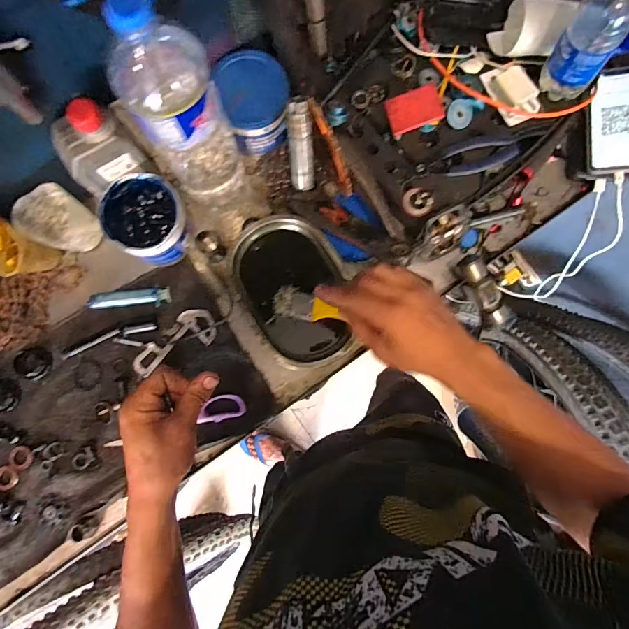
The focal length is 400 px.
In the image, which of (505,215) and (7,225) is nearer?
(7,225)

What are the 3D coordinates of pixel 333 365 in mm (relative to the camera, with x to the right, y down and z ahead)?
(27, 73, 568)

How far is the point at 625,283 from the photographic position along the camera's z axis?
0.866 metres

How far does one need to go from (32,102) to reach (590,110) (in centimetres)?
71.3

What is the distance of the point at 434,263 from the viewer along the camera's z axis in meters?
0.590

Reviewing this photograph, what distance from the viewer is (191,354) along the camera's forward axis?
581 mm

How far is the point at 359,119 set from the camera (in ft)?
1.873

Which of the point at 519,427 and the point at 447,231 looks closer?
the point at 519,427

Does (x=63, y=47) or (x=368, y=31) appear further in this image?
(x=368, y=31)

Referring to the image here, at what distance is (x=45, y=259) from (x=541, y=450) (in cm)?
65.1

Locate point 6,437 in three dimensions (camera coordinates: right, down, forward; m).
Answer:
(-0.430, 0.172, 0.560)

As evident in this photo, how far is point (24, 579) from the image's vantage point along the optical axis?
0.538 metres

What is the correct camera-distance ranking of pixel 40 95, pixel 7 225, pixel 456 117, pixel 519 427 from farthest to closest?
pixel 456 117 → pixel 7 225 → pixel 40 95 → pixel 519 427

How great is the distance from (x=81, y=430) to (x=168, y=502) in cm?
27.1

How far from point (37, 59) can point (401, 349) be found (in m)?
0.446

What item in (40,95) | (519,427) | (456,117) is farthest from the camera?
(456,117)

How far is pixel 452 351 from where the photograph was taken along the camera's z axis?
386 mm

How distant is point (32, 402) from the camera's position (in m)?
0.566

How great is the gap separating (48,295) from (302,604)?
547mm

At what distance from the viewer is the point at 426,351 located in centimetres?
38.6

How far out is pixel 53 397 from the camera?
0.570 meters

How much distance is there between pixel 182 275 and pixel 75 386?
0.219 metres

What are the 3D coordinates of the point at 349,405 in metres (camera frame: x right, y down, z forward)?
(0.123, 0.318, 1.399)
